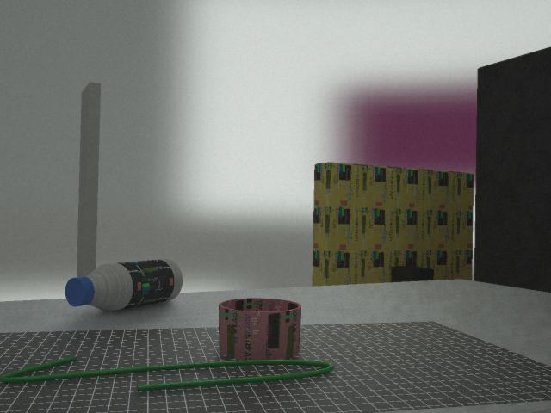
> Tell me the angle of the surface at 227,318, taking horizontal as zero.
89 degrees
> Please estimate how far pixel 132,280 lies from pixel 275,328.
0.24 m
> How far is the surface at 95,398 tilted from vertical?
90 degrees
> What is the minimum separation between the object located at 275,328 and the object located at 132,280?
0.17 m
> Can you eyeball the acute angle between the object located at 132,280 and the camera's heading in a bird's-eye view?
31 degrees
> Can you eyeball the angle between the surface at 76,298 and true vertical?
0 degrees
